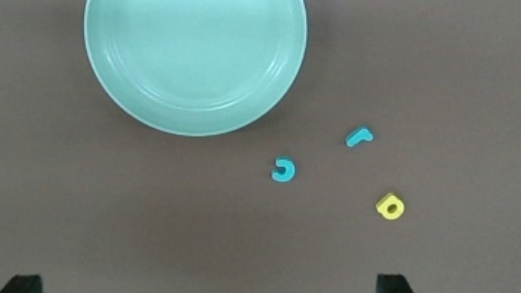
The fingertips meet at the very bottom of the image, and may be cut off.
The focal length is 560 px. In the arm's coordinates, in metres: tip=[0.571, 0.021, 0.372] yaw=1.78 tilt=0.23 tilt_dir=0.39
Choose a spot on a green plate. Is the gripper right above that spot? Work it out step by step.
Green plate: at (195, 13)
Going straight down, the gripper lands at: (217, 17)
Offset right in the image: about -0.020 m
Offset up in the image: about 0.004 m
Image right, in the arm's axes = (cos(yaw), sin(yaw)) = (cos(1.78), sin(1.78)) = (-0.208, 0.978)
Image up, in the arm's axes = (-sin(yaw), cos(yaw)) = (-0.978, -0.208)
Move = offset right * image right + offset up * image up = -0.020 * (-0.208, 0.978) + 0.004 * (-0.978, -0.208) = (0.000, -0.020) m
New position = tip + move = (0.571, 0.021) + (0.000, -0.020) = (0.571, 0.001) m
Length of the move = sqrt(0.000^2 + (-0.020)^2) = 0.02000 m
Lined up (within 0.02 m)? 0.02000 >= 0.02, so no
